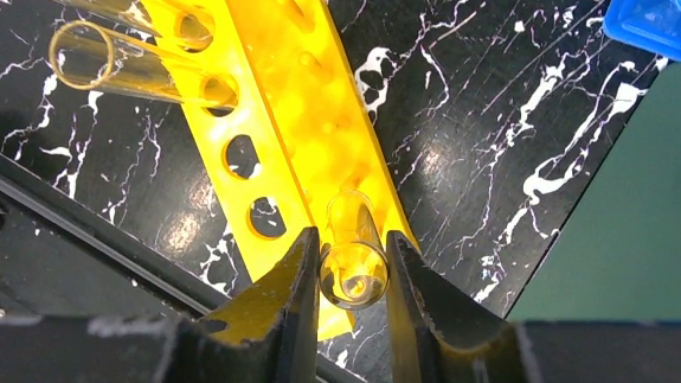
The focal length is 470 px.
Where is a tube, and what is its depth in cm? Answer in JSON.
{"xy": [92, 57], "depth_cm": 12.6}
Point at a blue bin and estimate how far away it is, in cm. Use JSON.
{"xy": [672, 4], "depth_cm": 21.6}
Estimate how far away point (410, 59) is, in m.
0.297
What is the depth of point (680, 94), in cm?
28.4
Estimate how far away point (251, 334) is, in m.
0.071
